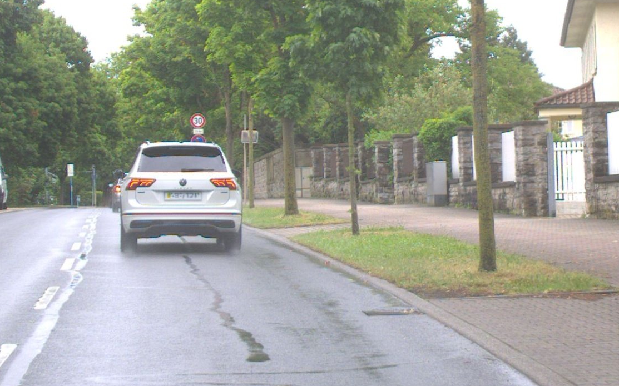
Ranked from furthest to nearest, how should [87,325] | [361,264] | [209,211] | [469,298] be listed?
[209,211] > [361,264] > [469,298] > [87,325]

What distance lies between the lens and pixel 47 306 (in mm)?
17484

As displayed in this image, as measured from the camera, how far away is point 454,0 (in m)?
76.1

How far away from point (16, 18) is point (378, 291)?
61.3 m

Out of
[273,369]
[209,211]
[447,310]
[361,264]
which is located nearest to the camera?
[273,369]

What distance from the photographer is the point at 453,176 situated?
47006 mm

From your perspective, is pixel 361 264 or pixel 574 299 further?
pixel 361 264

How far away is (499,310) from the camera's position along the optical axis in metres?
16.9

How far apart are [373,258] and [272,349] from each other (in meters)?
10.5

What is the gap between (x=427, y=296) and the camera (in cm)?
1888

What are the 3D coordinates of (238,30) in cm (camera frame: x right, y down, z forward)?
(-194, -442, 5214)

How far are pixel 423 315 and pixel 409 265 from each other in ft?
17.6

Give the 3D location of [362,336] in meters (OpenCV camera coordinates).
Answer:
(0.41, 1.11, 14.88)

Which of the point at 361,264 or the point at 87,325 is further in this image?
the point at 361,264

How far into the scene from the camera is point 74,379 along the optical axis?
1233cm

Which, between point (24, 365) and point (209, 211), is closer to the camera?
point (24, 365)

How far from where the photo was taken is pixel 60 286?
65.7ft

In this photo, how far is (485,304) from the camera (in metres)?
17.6

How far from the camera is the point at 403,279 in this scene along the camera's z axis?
20.9m

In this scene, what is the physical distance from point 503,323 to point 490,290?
307cm

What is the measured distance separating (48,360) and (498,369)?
10.1ft

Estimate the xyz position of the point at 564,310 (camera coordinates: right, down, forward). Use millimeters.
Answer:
(2227, 1024, 16685)

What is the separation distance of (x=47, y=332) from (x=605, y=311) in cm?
479
